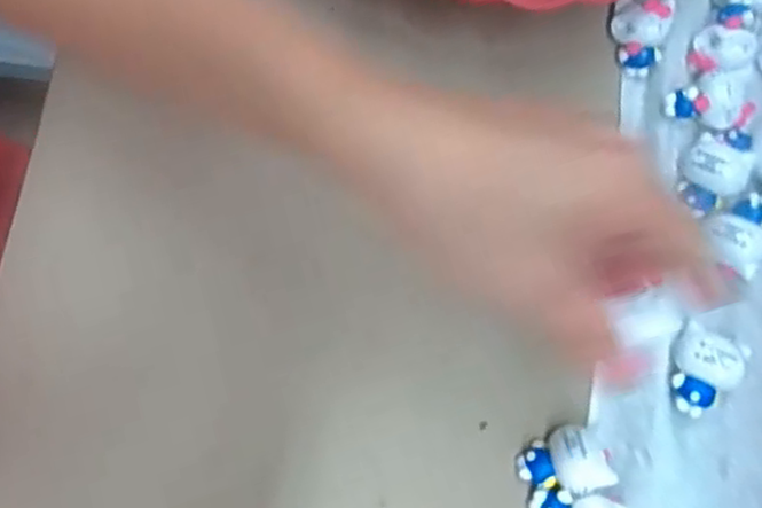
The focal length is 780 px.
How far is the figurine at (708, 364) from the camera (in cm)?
31.4
